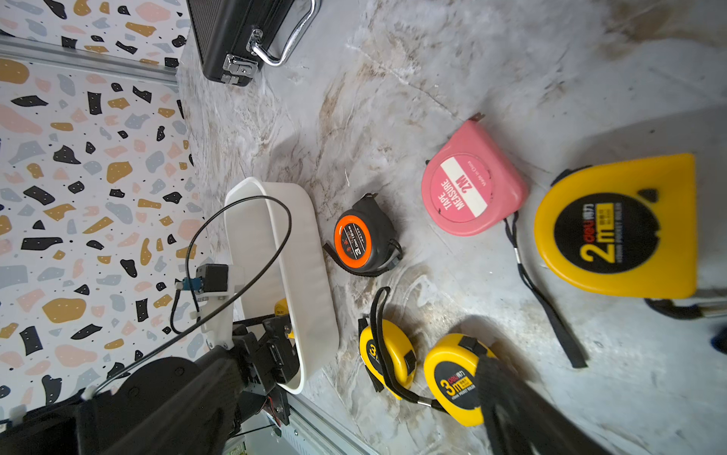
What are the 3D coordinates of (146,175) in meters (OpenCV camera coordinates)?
(-0.575, -0.128, 0.694)

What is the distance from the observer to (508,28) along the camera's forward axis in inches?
5.95

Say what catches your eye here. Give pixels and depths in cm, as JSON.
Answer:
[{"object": "larger yellow tape measure", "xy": [617, 228], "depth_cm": 11.4}]

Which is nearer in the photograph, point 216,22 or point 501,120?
point 501,120

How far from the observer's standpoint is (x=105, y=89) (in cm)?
64.7

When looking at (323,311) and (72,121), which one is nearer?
(323,311)

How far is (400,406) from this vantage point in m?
0.268

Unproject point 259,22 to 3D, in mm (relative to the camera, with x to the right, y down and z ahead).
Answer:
(-113, -218, 293)

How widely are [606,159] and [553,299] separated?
0.079 m

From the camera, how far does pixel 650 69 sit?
11.6 centimetres

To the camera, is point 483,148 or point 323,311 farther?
point 323,311

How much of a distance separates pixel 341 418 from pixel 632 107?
41.2 cm

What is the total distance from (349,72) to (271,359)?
292 millimetres

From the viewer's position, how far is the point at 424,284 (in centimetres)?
22.3

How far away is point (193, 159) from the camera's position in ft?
2.300

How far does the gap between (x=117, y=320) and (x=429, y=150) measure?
83.7cm

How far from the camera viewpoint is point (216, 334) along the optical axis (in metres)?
0.288

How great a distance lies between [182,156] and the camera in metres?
0.751
